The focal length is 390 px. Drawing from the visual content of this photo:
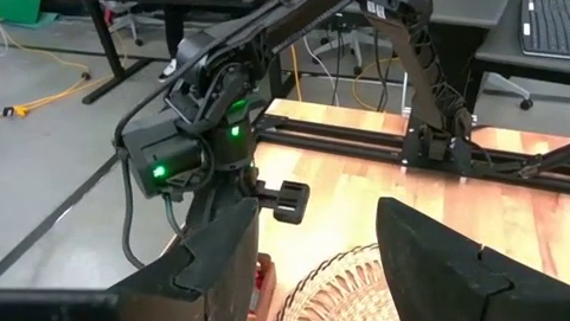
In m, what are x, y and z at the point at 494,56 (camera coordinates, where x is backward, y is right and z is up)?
(-0.940, 0.517, 0.257)

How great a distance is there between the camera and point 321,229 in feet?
2.123

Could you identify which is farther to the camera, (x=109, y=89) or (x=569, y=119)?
(x=109, y=89)

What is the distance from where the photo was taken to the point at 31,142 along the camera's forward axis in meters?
2.384

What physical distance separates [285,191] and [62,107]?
9.114 ft

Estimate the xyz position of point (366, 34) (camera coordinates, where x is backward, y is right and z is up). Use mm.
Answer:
(-2961, 634, 976)

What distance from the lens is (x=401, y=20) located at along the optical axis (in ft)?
1.510

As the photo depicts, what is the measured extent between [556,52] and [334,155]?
0.599 metres

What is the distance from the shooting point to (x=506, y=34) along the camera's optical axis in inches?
39.45

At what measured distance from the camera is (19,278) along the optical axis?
5.303 feet

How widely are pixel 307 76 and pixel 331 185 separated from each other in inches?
83.38

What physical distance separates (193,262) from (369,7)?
45.7 cm

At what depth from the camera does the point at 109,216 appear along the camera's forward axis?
186.3 centimetres

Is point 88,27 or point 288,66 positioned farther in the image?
point 88,27

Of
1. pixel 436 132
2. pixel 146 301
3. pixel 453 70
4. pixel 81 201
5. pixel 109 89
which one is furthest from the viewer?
pixel 109 89

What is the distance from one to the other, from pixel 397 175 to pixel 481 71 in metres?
0.471

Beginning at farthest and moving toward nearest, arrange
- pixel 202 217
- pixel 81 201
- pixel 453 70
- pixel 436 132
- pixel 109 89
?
pixel 109 89
pixel 81 201
pixel 453 70
pixel 436 132
pixel 202 217

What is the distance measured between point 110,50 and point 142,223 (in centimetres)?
170.8

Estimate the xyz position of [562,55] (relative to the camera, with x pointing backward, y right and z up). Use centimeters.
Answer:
(-89.1, 64.9, 24.7)

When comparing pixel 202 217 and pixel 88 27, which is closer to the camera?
pixel 202 217

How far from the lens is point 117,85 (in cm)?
290.7

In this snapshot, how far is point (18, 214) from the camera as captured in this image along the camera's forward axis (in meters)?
1.906

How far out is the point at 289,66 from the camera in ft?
8.378
